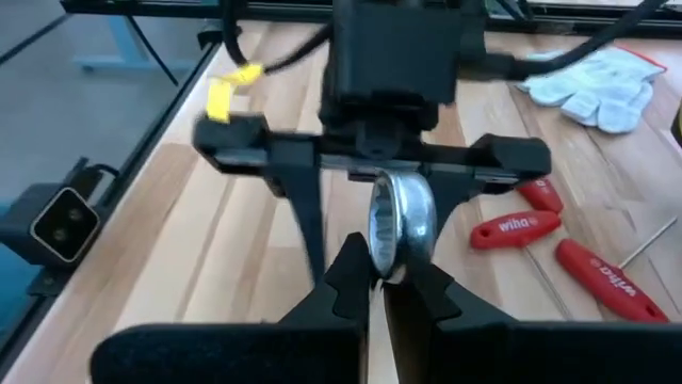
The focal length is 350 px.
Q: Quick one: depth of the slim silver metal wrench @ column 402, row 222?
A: Approx. 7.8 cm.
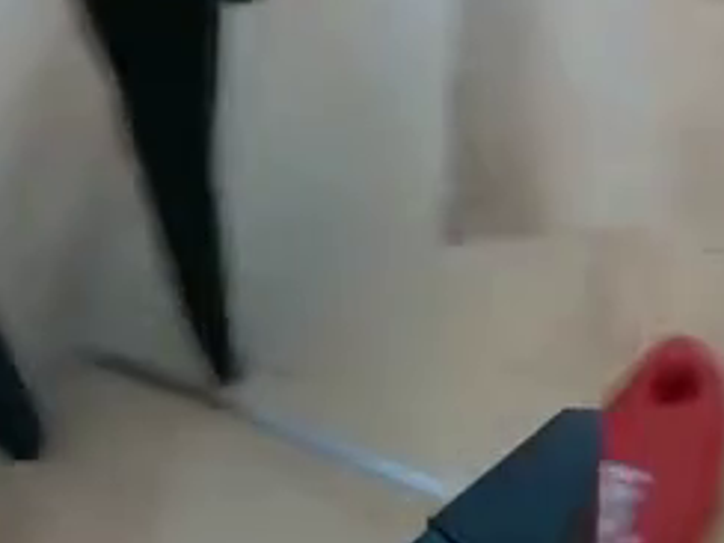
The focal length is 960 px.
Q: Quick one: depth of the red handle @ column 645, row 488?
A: Approx. 13.6 cm.
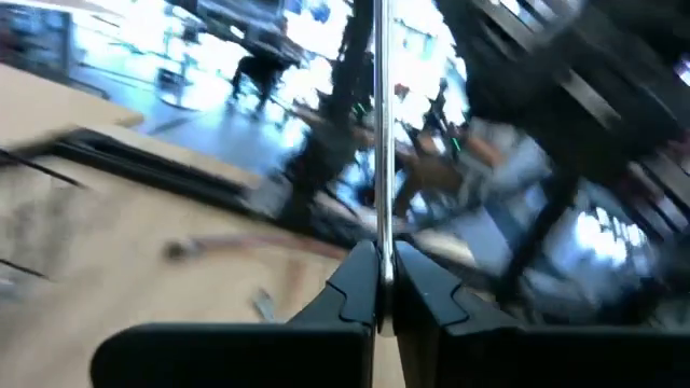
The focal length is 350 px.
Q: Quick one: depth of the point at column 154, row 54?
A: Approx. 386.6 cm.
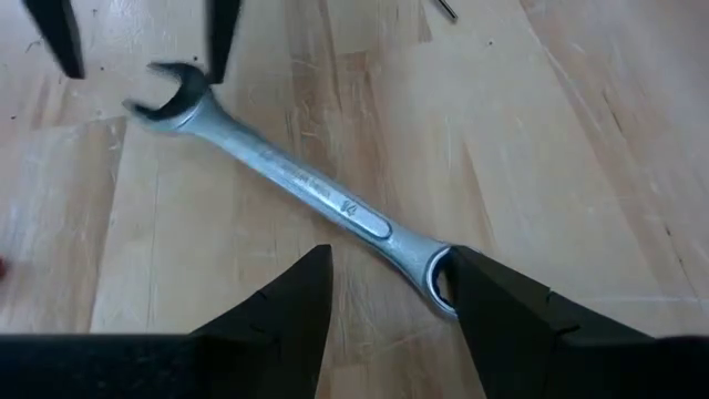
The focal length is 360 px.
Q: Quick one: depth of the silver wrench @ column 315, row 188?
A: Approx. 11.6 cm.
